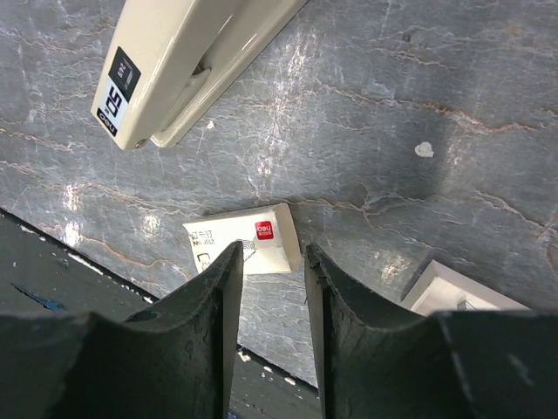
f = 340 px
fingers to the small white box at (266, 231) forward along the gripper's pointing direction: 0.012 meters
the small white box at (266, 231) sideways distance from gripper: 0.003 meters to the left
